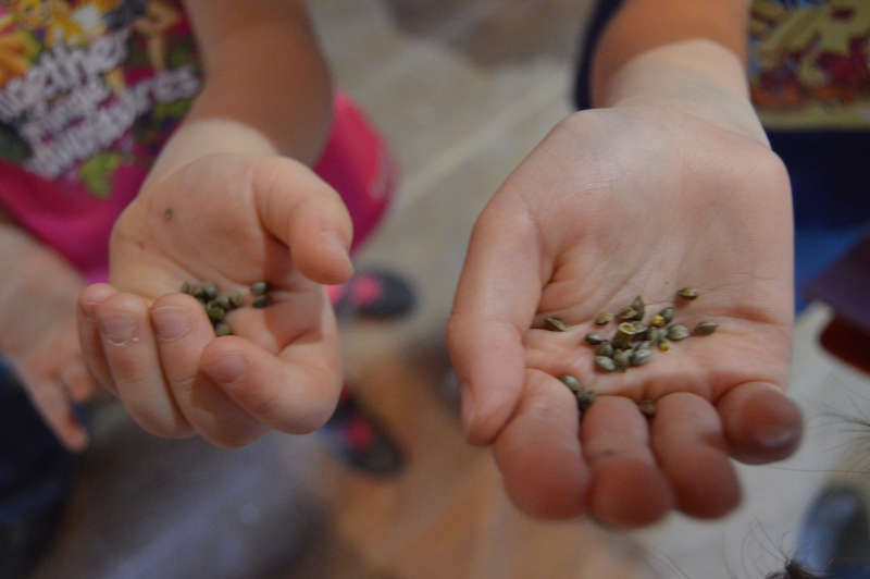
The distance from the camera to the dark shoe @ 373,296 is 45.6 cm.
